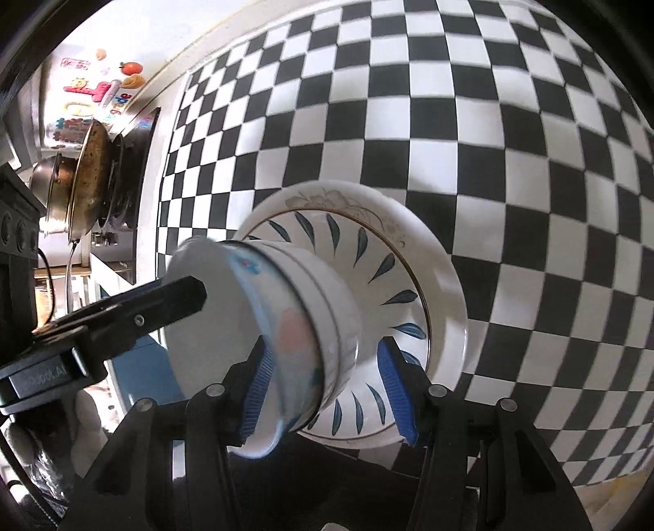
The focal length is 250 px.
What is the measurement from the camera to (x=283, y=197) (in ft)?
0.57

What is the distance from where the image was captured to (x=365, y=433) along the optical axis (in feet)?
0.51

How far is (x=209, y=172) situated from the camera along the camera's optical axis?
27.7 cm

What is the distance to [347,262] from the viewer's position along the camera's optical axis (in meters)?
0.17

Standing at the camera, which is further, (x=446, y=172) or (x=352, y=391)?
(x=352, y=391)

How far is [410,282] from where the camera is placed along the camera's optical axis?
0.13 metres

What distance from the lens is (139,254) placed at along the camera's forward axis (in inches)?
16.00

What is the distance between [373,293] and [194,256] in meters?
0.11

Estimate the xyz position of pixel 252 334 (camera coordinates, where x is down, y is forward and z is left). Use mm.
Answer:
(34, 144, 43)

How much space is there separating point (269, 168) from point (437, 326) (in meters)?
0.21

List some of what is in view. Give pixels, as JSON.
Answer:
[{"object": "worn pan", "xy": [85, 175]}]

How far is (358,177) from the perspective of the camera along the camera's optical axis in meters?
0.19

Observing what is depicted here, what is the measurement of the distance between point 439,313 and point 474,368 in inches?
3.06

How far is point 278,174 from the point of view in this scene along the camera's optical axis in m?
0.23

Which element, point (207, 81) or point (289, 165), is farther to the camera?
point (207, 81)

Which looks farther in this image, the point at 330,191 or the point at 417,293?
the point at 330,191

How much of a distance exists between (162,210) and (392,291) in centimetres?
38.3

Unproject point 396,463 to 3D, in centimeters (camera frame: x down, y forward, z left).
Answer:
(18.3, 19.1, -7.0)
